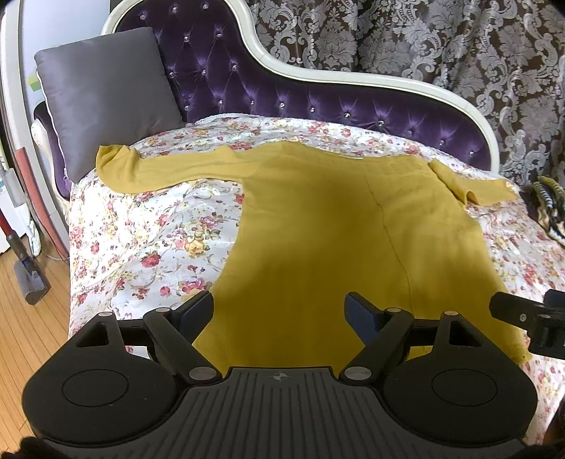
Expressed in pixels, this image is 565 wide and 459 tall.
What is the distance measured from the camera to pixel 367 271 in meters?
0.280

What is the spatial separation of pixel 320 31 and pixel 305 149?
441 mm

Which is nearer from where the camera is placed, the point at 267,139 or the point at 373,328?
the point at 373,328

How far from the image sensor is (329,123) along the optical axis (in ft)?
2.064

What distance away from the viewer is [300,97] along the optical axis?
2.250ft

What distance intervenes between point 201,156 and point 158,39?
0.496 metres

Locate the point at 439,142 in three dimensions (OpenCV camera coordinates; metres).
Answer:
(0.446, -0.260, 0.601)

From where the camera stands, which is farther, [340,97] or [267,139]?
[340,97]

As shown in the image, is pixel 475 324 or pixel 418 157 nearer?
pixel 475 324

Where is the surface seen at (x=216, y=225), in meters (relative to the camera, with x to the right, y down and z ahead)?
(-0.080, -0.014, 0.333)

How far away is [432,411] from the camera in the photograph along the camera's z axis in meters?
0.042

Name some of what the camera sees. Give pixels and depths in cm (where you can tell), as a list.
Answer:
- mustard sweater [317,229]: 33.1 cm
- floral bedspread [148,240]

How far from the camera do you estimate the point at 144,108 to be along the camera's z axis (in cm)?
53.7

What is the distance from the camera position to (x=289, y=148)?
51.5 cm

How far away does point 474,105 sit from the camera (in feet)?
1.768

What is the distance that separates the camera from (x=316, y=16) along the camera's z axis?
1.868ft

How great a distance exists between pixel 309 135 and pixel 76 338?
621 mm

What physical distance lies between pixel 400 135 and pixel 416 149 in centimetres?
7.6
